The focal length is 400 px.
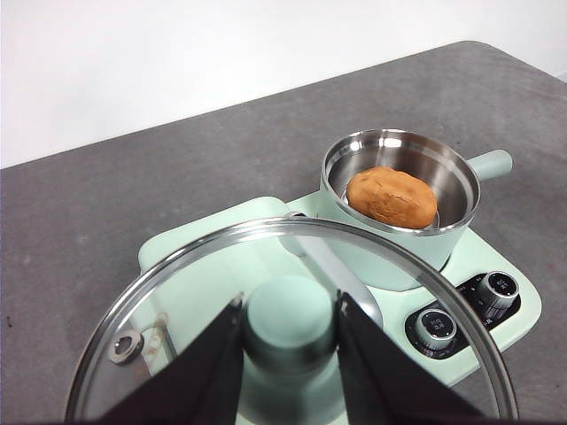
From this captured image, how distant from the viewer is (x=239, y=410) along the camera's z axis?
115 mm

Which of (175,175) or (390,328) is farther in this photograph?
(175,175)

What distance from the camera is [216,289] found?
35.2 centimetres

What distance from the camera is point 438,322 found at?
362mm

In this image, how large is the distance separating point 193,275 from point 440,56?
81.2 cm

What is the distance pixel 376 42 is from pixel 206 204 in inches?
20.80

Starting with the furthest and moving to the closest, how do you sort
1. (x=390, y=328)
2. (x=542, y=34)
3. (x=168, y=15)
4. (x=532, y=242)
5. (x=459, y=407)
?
(x=542, y=34) → (x=168, y=15) → (x=532, y=242) → (x=390, y=328) → (x=459, y=407)

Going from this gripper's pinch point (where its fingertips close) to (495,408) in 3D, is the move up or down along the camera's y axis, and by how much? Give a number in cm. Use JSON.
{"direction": "down", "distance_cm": 3.8}

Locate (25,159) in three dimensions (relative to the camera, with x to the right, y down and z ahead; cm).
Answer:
(-40.0, -8.0, 61.1)

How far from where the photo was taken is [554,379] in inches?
16.18

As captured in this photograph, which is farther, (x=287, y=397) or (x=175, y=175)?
(x=175, y=175)

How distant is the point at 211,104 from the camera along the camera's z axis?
2.371 ft

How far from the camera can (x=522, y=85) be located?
2.745 feet

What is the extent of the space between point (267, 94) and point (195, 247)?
2.073ft

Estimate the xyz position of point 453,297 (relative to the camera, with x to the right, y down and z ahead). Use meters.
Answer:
(0.068, 0.036, 0.169)

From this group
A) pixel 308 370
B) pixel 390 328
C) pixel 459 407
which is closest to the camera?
pixel 459 407

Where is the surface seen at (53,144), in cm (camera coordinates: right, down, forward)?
(-36.2, -10.5, 62.1)

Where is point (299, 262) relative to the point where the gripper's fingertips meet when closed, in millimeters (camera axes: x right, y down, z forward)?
(8, 19, 267)

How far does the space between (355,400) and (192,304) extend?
263mm

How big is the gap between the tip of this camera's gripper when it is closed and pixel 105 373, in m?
0.078

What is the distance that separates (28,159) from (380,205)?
538mm

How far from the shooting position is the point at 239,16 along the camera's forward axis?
646mm

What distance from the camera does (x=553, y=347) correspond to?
43.6 cm

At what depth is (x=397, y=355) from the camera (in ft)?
0.280

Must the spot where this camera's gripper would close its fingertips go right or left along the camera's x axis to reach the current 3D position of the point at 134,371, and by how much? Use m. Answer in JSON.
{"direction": "left", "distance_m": 0.062}

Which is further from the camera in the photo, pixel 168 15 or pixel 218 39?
pixel 218 39

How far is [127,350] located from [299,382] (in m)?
0.079
